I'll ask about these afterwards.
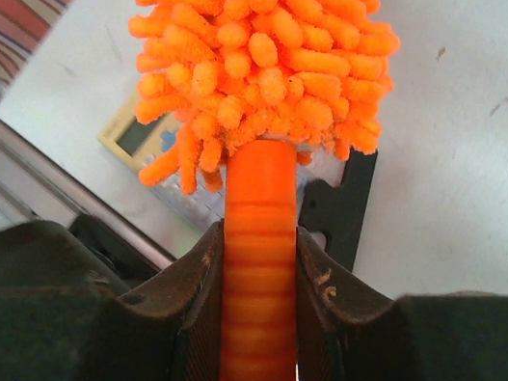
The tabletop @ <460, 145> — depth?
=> 25.7 cm
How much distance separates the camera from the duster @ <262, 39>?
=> 10.9 cm
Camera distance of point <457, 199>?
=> 25.1 cm
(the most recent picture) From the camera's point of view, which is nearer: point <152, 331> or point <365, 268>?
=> Point <152, 331>
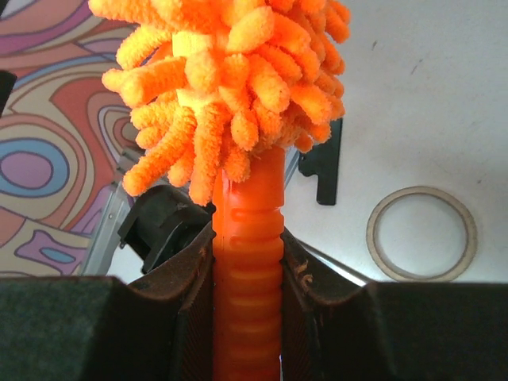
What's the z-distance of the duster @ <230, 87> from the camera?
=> 8.3 cm
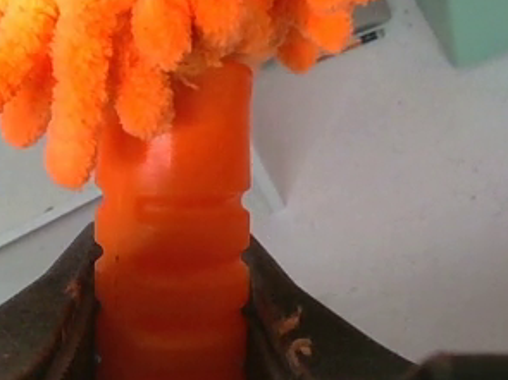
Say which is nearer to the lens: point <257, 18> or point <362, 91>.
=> Point <257, 18>
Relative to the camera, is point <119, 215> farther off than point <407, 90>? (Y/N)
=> N
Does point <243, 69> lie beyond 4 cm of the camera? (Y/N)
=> Y
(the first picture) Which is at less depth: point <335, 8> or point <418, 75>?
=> Point <335, 8>
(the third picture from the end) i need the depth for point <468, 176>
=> 25.2 cm
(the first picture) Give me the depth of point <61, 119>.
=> 34.7 cm
